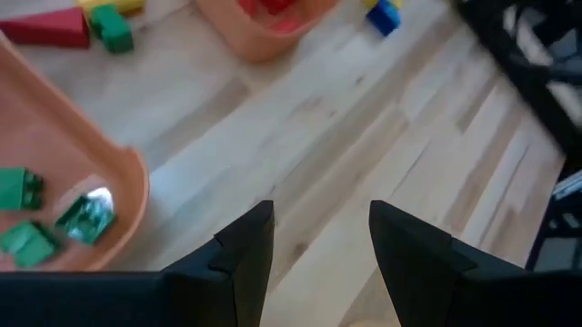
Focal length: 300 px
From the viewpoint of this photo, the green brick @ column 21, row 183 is 222 mm away.
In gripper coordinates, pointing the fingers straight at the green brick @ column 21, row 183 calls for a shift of 219 mm to the left and 33 mm down.
